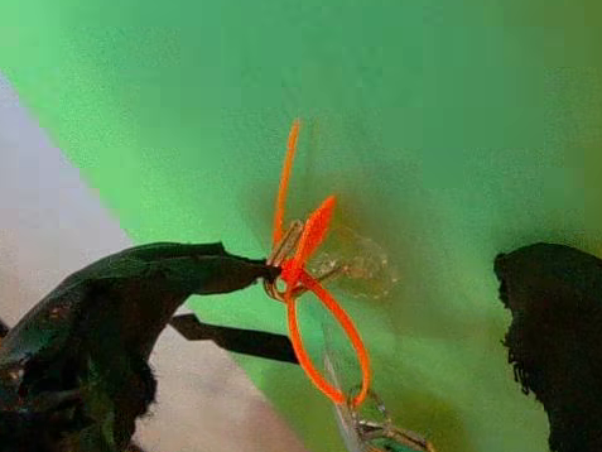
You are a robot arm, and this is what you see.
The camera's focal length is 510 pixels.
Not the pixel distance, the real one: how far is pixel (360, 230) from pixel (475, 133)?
1.6 inches.
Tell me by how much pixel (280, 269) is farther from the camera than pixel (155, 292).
1.2 inches.
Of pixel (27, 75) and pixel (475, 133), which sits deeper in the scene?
Pixel (27, 75).
